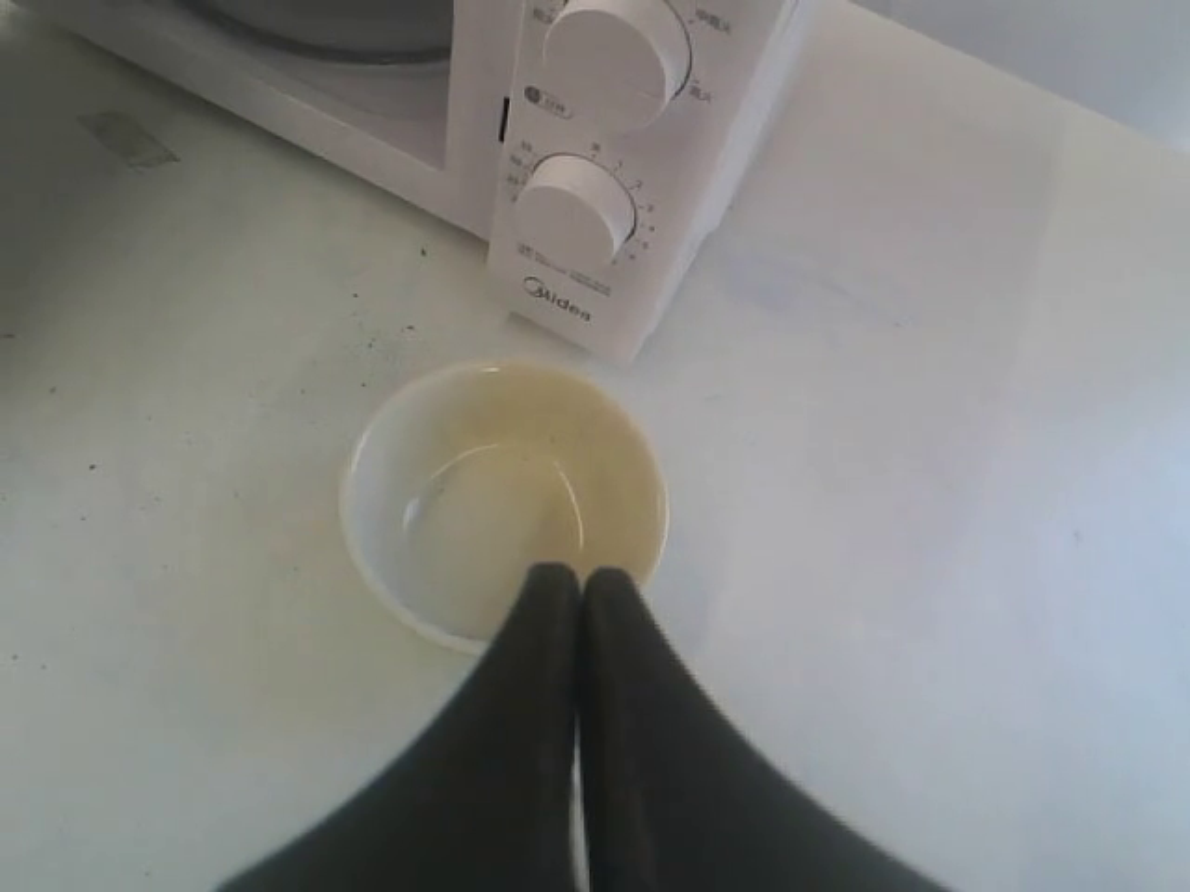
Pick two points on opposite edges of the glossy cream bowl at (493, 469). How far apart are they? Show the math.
True span: about 12.6 cm
Edge pixels: (351, 555), (642, 436)
Apparent span = sqrt((642 - 351)^2 + (555 - 436)^2) = 314 px
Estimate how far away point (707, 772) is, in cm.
7.3
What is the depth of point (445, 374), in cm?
39.0
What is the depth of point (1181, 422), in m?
0.50
